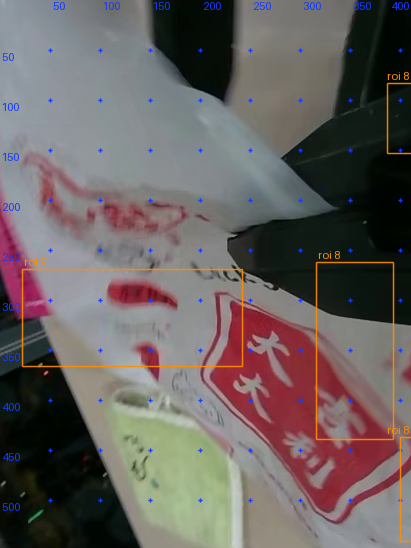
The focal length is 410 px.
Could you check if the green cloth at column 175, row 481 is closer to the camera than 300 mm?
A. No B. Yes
A.
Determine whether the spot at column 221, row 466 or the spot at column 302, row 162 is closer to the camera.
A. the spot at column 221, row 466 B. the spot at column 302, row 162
B.
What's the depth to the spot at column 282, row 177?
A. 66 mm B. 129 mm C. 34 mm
A.
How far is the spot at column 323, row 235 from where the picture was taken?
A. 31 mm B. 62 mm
B.
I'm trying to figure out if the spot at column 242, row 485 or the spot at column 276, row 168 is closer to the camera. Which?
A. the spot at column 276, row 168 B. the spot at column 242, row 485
A.
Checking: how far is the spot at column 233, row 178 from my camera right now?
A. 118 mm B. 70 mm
B.
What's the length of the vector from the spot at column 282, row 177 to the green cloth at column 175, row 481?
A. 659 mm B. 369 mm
B.
